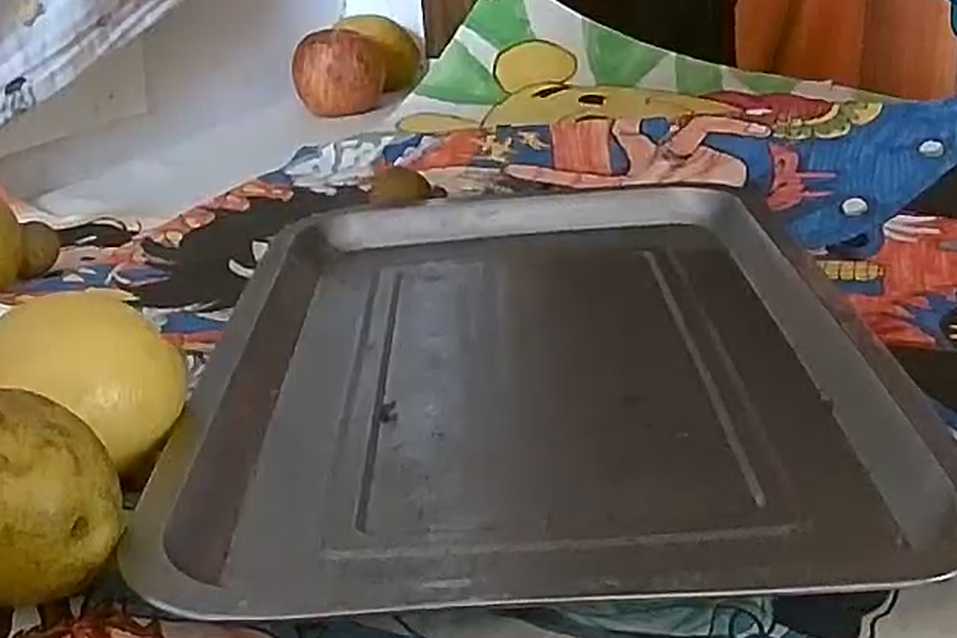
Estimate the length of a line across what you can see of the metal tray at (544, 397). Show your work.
True span ≈ 20.4 cm
Edge pixels: (185, 417), (908, 380)
Apparent span = √((908 - 185)² + (417 - 380)²) = 724 px
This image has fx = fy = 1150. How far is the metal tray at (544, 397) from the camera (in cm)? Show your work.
Distance from the camera = focal length · true span / apparent span = 1150 · 20.4 / 724 = 32.4 cm
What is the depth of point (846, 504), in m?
0.27
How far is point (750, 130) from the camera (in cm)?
49.6
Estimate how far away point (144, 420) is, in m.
0.30
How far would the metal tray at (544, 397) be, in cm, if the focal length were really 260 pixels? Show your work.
Distance from the camera = focal length · true span / apparent span = 260 · 20.4 / 724 = 7.3 cm
